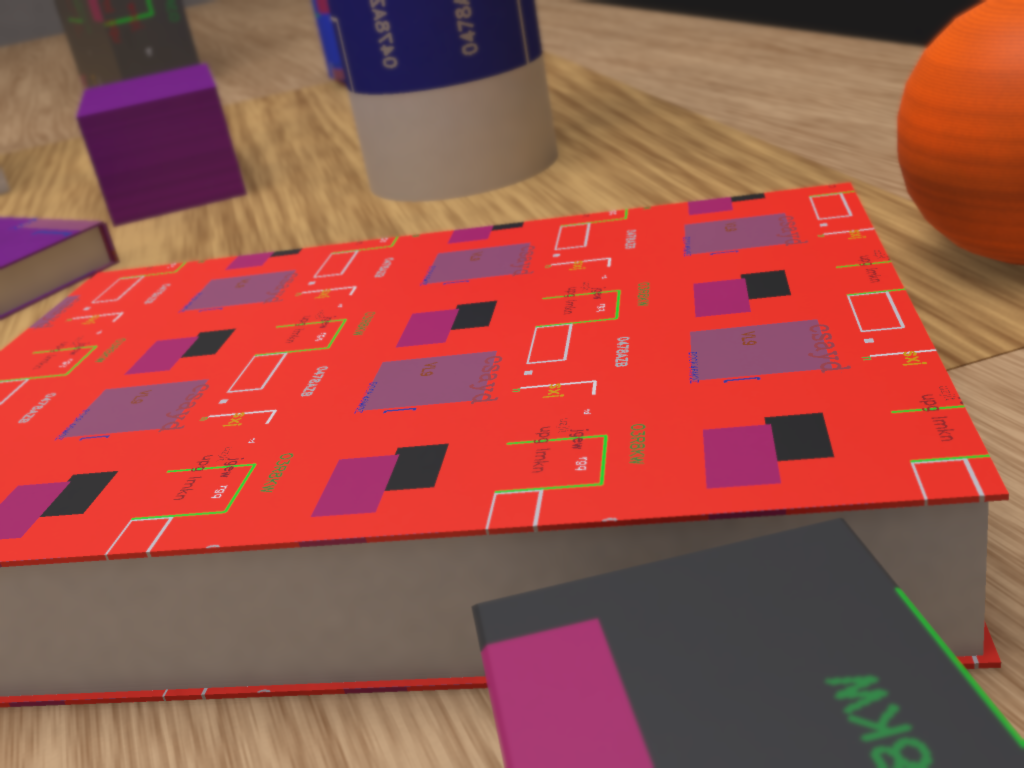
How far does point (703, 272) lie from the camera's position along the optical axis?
0.220m

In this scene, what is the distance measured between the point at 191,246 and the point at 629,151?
0.169m

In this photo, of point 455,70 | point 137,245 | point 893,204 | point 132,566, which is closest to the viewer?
point 132,566

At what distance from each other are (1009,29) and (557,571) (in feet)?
0.543

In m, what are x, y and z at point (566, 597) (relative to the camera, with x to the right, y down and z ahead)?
(0.006, 0.024, 0.122)

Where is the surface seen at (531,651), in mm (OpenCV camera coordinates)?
(2, 28, 114)

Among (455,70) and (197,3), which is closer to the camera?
(455,70)

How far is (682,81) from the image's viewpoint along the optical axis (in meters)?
0.510

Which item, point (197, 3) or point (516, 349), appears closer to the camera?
point (516, 349)

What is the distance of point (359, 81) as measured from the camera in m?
0.393

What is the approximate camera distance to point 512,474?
6.38 inches

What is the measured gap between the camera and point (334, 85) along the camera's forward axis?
654 millimetres

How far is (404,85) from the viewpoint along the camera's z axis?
1.253ft

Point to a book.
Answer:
(461, 443)

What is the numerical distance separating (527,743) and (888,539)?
0.066 m

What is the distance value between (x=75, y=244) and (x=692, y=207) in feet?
0.767

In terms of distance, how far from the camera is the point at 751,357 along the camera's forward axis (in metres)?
0.183

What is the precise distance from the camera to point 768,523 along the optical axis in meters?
0.146
